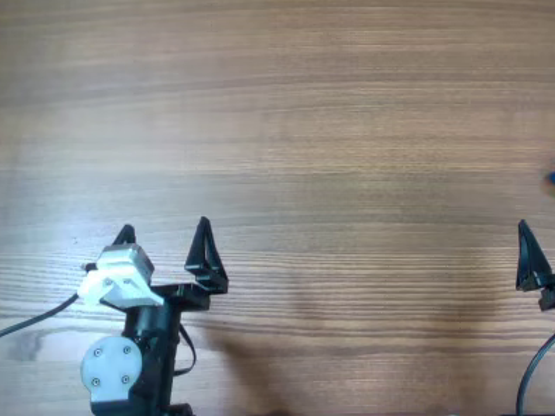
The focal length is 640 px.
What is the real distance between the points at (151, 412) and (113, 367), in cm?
6.4
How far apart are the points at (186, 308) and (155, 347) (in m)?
0.07
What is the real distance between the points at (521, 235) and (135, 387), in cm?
44.2
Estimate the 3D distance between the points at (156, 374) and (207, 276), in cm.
11.8
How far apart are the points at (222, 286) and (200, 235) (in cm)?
6.2
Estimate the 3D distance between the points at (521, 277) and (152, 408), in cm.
41.6
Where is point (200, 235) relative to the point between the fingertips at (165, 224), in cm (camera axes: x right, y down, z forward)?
5.0, 1.2, -3.7
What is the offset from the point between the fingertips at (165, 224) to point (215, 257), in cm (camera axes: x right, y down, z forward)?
6.3, 3.8, -1.7
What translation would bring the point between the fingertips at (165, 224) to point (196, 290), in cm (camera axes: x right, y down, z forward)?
4.4, 7.4, -2.8
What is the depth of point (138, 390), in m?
0.60
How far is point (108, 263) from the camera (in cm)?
72.1
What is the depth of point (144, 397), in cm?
61.9
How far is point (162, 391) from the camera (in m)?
0.66
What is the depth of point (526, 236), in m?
0.72
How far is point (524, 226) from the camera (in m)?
0.73
